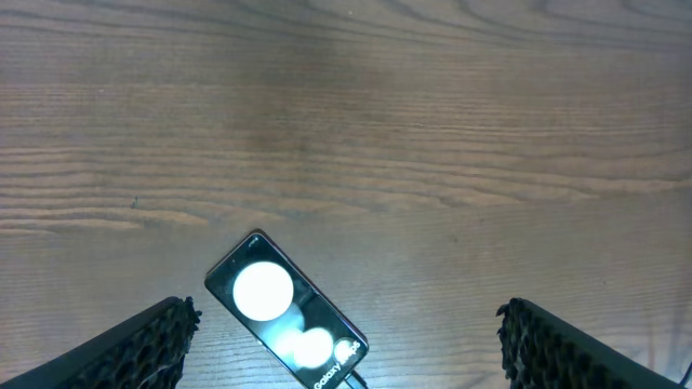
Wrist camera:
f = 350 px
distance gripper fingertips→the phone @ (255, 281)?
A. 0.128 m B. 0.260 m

B

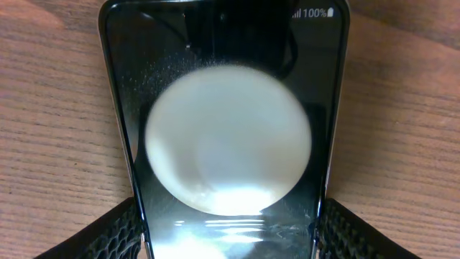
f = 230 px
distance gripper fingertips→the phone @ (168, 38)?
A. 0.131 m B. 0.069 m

B

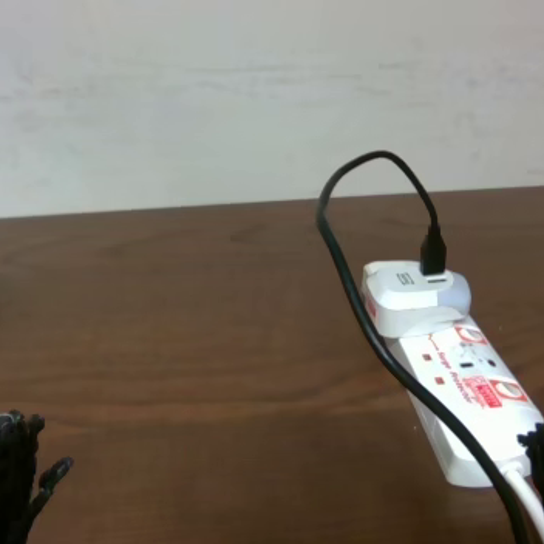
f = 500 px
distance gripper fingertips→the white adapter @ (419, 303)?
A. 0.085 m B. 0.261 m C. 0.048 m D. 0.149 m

B

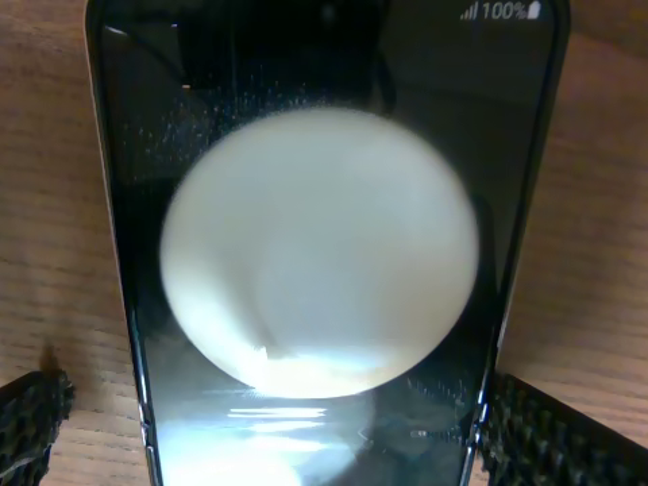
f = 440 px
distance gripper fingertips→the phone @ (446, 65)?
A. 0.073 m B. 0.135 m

A

